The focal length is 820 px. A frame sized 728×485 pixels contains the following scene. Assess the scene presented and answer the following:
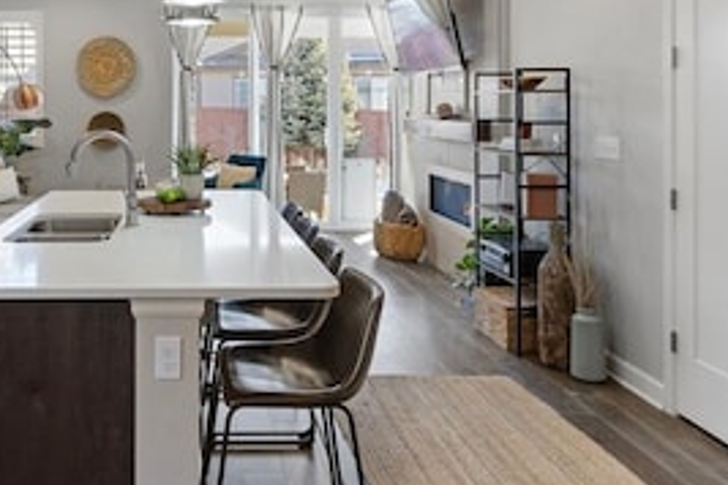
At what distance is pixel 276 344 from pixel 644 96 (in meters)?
2.38

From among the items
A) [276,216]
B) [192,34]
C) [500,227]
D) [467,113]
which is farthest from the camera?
[192,34]

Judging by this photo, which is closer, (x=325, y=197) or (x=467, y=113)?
(x=467, y=113)

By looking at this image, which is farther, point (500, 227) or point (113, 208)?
point (500, 227)

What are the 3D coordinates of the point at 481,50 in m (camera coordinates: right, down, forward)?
(0.83, -1.42, 6.20)

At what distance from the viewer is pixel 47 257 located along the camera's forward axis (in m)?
2.50

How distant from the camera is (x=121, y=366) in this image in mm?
2226

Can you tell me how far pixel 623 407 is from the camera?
4.29 m

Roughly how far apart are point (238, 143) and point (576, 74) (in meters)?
4.37

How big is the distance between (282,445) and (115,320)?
1.46 meters

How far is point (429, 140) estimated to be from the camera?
24.8ft

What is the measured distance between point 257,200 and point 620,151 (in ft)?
6.06

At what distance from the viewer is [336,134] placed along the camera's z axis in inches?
339

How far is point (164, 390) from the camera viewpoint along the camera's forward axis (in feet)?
7.35

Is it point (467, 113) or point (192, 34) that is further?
point (192, 34)

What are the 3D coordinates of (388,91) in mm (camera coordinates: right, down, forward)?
(226, -1578, 8634)

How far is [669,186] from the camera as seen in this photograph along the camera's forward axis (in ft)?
13.4

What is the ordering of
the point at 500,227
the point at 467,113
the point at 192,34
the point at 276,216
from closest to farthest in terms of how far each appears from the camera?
the point at 276,216, the point at 500,227, the point at 467,113, the point at 192,34

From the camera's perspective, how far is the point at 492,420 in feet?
13.0

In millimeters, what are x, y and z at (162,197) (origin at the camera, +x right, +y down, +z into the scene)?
(-892, -194, 3565)

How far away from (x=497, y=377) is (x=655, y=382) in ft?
2.31

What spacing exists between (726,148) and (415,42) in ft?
12.3

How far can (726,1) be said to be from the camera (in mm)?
3596
